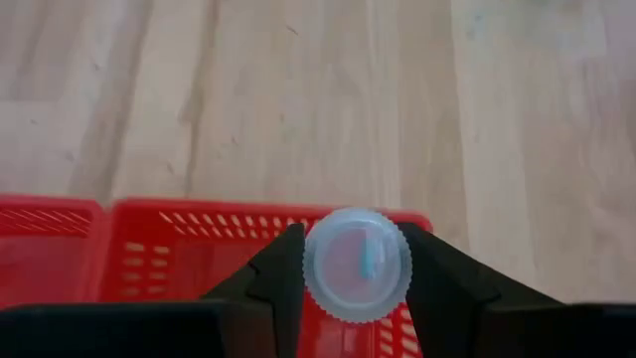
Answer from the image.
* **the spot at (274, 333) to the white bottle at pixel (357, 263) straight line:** 3.6 cm
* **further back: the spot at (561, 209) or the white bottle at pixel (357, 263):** The spot at (561, 209)
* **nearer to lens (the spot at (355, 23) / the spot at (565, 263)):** The spot at (565, 263)
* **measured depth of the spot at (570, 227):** 22.4 cm
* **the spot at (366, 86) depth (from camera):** 23.9 cm
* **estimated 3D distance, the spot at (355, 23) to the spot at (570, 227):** 21.9 cm
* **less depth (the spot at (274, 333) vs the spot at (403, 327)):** The spot at (274, 333)
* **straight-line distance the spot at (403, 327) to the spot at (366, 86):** 16.4 cm
